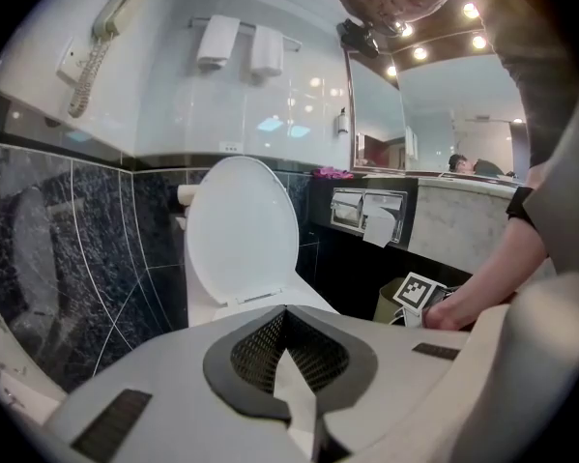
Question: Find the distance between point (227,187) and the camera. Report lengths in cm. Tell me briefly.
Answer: The depth of point (227,187) is 40.7 centimetres.

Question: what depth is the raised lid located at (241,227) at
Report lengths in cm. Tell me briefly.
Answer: The range from the camera to the raised lid located at (241,227) is 43.2 centimetres.

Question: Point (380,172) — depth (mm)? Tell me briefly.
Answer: Along the camera's viewing axis, point (380,172) is 861 millimetres out.

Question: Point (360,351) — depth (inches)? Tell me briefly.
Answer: Point (360,351) appears at a camera distance of 1.8 inches.

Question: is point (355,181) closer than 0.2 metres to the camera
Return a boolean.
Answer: false

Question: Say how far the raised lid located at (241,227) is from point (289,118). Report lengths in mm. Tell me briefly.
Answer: The 3D distance between the raised lid located at (241,227) and point (289,118) comes to 617 millimetres.

